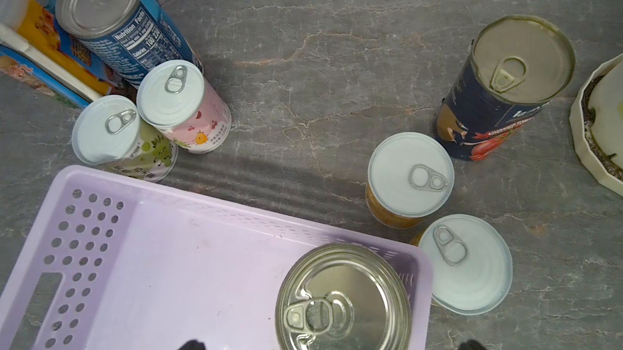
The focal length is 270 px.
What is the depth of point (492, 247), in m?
0.217
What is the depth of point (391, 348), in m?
0.159
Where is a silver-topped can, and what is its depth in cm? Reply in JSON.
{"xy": [117, 143], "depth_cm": 26.6}
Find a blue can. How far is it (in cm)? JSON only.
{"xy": [109, 11], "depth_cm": 24.2}
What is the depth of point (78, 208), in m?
0.253
